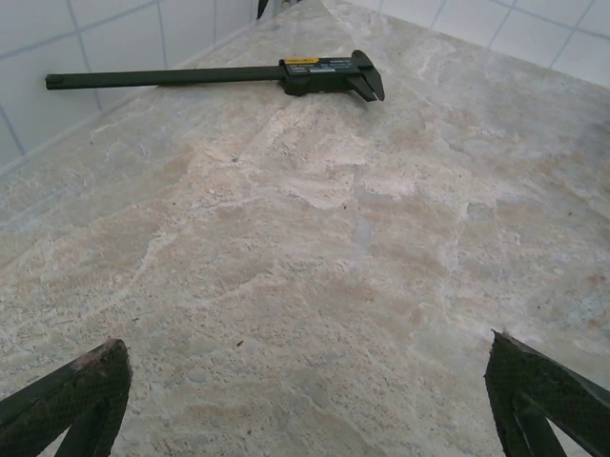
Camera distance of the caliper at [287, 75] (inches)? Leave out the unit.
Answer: 11.0
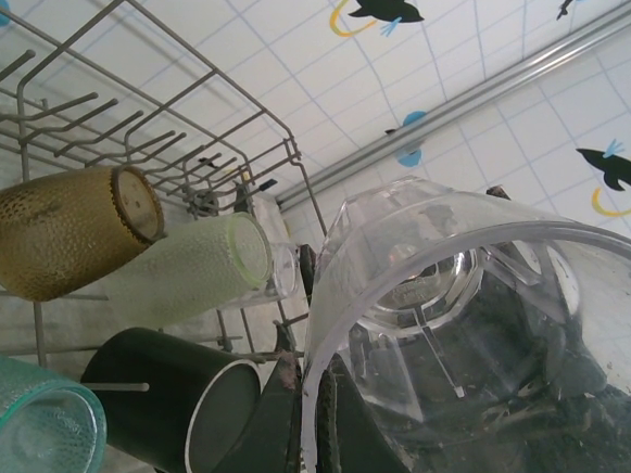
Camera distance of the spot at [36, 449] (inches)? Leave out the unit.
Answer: 6.4
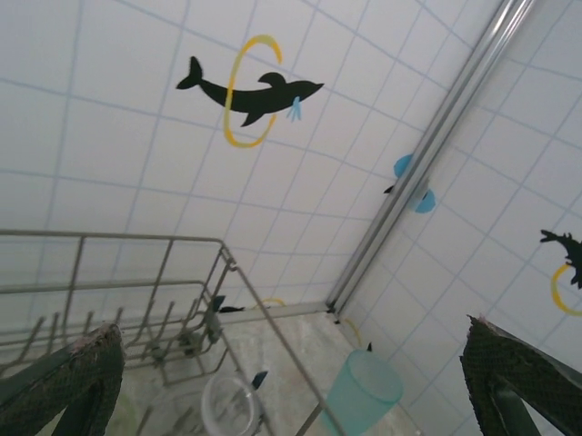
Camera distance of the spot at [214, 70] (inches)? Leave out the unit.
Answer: 14.6
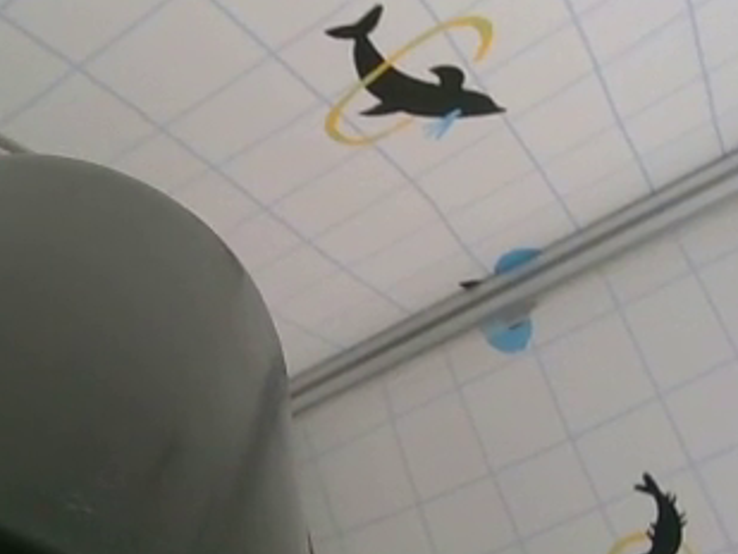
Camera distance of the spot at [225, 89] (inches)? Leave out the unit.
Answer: 22.8
